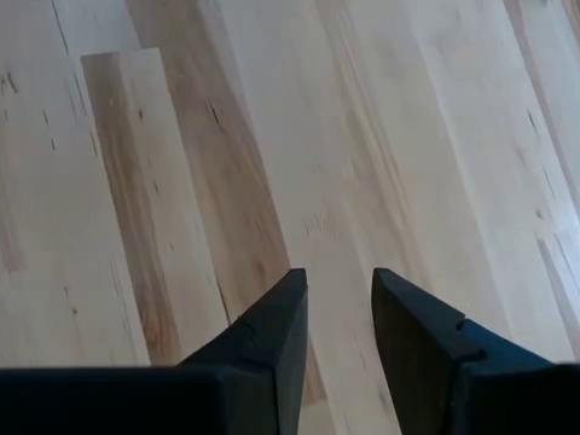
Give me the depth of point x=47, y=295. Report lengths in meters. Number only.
0.209

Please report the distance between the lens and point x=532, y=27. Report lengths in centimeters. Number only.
30.5

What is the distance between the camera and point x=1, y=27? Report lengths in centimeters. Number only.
22.7

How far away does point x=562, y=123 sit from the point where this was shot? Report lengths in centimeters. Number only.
29.5

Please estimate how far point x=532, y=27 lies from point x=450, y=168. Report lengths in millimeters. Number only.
149

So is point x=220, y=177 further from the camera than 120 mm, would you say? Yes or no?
Yes

